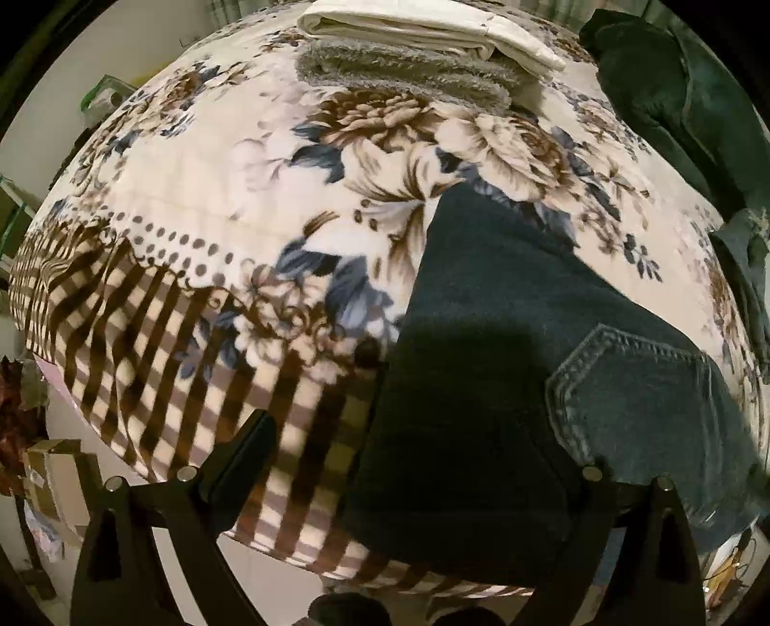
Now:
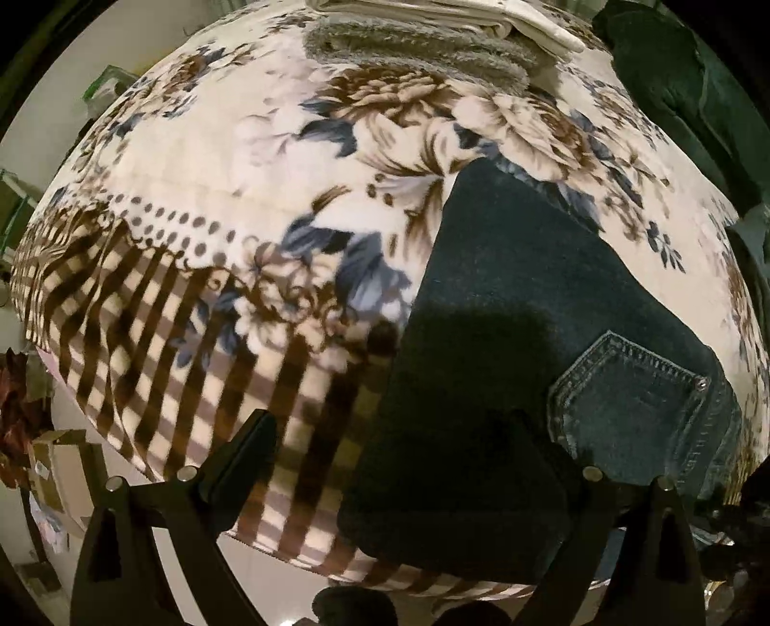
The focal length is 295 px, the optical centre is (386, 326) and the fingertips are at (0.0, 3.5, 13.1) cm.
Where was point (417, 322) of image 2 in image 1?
[407, 336]
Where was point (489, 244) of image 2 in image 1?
[471, 263]
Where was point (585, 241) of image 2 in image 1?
[561, 257]
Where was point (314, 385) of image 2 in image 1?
[307, 396]
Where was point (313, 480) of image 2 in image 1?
[306, 481]
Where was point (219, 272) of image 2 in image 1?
[218, 292]
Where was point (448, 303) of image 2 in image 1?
[435, 318]
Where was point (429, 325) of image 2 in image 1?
[418, 338]
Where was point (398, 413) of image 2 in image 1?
[388, 415]
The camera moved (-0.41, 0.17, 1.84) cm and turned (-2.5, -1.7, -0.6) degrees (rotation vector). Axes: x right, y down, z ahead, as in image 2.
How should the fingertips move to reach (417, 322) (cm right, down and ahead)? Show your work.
Same point in image 1: (407, 336)
Lens distortion: small
Without the rotation = (407, 336) rotated by (2.5, 1.7, 0.6) degrees = (416, 323)
Shift in x = 416 − 417 = -1 px, too small to triangulate
Depth by eye ≈ 15.7 cm
Right of the camera = (x − centre x) × depth / focal length = (417 − 386) × 15.7 / 295 = 1.6 cm
Down from the camera = (y − centre y) × depth / focal length = (322 − 326) × 15.7 / 295 = -0.2 cm
Offset = (right, down, depth) − fingertips = (1.6, -0.2, 15.7) − (0.0, 3.5, 13.1) = (1.6, -3.7, 2.6) cm
Between the fingers? no
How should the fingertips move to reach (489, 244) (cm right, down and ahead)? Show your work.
Same point in image 1: (471, 263)
Lens distortion: too large to triangulate
Depth by eye ≈ 16.4 cm
Right of the camera ≈ 6.1 cm
Down from the camera ≈ -4.9 cm
Offset = (right, down, depth) − fingertips = (6.1, -4.9, 16.4) − (0.0, 3.5, 13.1) = (6.1, -8.4, 3.3) cm
Between the fingers? no
